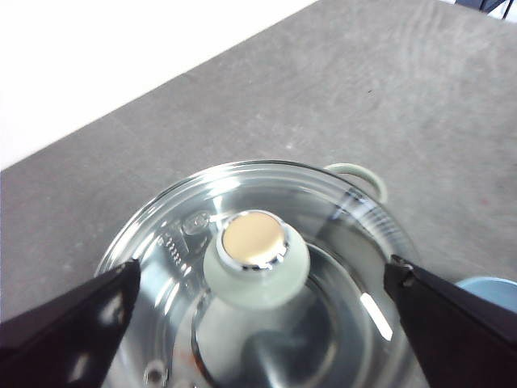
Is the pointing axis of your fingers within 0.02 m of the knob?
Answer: No.
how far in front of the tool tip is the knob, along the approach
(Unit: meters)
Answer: 0.080 m.
